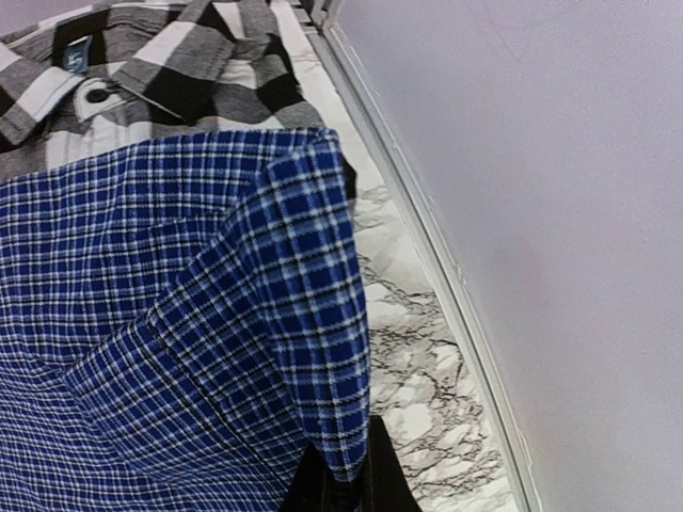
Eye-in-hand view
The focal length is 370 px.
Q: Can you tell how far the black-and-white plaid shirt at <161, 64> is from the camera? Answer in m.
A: 0.166
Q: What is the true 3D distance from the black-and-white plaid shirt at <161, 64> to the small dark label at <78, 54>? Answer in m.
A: 0.054
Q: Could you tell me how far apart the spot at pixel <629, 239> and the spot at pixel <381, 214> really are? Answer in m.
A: 0.151
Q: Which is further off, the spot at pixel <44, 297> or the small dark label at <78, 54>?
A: small dark label at <78, 54>
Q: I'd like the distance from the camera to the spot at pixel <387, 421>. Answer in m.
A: 0.194
